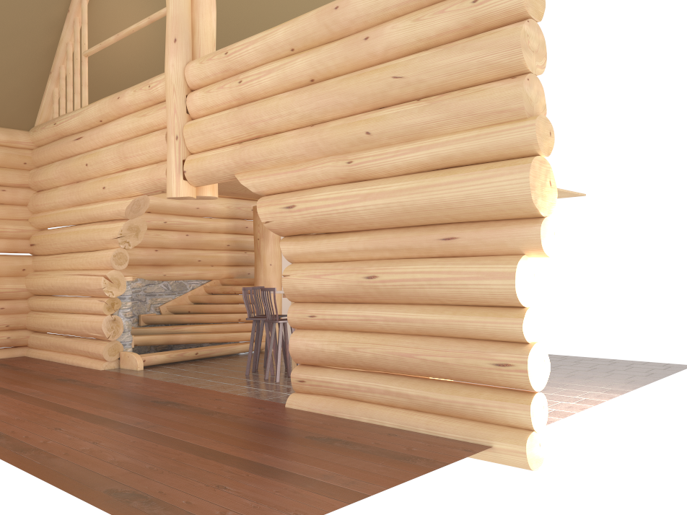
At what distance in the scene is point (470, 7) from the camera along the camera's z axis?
582cm

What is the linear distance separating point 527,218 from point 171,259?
866 centimetres

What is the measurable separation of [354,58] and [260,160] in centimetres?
171

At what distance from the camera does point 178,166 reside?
29.0ft

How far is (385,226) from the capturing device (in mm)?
6486

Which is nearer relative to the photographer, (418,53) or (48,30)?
(418,53)

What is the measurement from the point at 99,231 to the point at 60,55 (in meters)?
3.73

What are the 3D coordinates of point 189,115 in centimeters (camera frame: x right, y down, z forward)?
(-215, -199, 892)

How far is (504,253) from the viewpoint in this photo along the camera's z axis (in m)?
5.65

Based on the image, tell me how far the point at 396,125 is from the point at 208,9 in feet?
14.6

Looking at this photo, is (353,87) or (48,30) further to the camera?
(48,30)

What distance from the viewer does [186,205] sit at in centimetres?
1286

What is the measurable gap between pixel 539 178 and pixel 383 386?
2.51 meters

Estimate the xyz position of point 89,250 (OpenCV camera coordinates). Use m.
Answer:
(-4.43, -0.12, 11.09)

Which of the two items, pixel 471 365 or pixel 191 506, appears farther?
pixel 471 365

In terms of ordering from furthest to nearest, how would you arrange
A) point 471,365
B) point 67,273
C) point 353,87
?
point 67,273, point 353,87, point 471,365

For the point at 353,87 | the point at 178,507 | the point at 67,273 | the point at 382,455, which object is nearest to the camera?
the point at 178,507

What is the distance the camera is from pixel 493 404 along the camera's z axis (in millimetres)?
5531

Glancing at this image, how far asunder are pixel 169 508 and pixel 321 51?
5.01 metres

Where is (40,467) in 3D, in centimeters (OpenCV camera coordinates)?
(-237, 165, 496)

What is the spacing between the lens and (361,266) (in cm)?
661

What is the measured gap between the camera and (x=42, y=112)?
485 inches

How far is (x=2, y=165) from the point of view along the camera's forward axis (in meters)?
12.1
